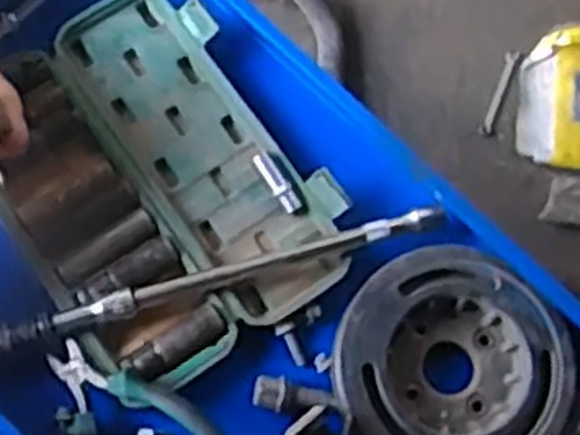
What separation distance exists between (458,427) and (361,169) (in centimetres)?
20.0

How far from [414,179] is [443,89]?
2.458ft

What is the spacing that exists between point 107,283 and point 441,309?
0.790 feet

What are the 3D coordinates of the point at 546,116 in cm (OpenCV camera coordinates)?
(37.2, -14.5, 141.5)

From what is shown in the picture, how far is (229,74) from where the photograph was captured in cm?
76.3

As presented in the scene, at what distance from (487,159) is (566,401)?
30.13 inches

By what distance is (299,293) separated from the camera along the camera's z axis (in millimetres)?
718

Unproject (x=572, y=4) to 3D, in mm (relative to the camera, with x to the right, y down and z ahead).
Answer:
(424, -320, 1471)

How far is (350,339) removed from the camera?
2.215 ft

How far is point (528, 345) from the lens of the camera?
0.682m

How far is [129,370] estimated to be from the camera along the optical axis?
68.7cm

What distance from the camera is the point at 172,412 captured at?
668 mm

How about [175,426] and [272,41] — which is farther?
[272,41]

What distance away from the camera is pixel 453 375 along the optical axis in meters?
0.698

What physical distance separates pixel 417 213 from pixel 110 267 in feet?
0.749

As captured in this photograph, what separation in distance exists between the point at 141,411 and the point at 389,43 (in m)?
0.911

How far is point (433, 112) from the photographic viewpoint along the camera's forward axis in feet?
4.707

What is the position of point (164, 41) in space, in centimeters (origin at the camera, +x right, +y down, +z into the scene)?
(-9.9, -13.8, 77.3)

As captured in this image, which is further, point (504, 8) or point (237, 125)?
point (504, 8)

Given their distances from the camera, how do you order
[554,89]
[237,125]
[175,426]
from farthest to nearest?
[554,89], [237,125], [175,426]

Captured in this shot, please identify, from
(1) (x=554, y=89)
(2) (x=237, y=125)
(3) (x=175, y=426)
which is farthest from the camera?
(1) (x=554, y=89)

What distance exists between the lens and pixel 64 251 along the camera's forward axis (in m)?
0.713
